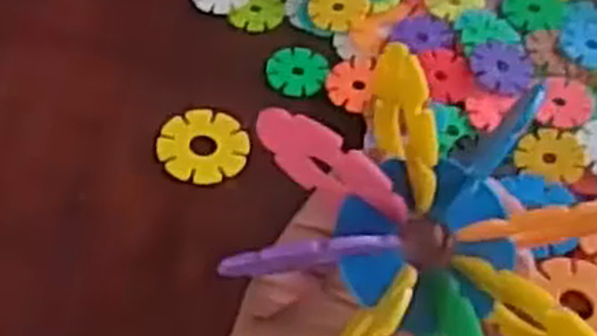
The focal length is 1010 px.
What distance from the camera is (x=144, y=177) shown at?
472 millimetres

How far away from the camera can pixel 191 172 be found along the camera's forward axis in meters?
0.475

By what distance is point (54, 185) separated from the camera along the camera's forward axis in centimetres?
46.3

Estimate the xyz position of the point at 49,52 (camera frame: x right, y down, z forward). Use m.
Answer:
(-0.128, -0.059, 0.509)

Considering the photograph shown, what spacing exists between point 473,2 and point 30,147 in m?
0.245

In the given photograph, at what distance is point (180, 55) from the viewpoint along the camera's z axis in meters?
0.523

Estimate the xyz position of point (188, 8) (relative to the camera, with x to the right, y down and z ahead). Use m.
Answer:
(-0.060, -0.086, 0.542)

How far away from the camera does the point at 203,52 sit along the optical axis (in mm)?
524

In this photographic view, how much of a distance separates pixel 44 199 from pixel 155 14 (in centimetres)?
13.2

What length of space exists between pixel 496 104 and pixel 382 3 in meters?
0.085

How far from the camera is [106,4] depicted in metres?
0.537

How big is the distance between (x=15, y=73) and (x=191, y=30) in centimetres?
9.6

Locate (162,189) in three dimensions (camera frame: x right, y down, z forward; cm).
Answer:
(-6.3, 1.0, 46.8)

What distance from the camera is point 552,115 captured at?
50.2 centimetres

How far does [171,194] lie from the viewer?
466 mm

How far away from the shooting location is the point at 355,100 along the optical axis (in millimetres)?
505
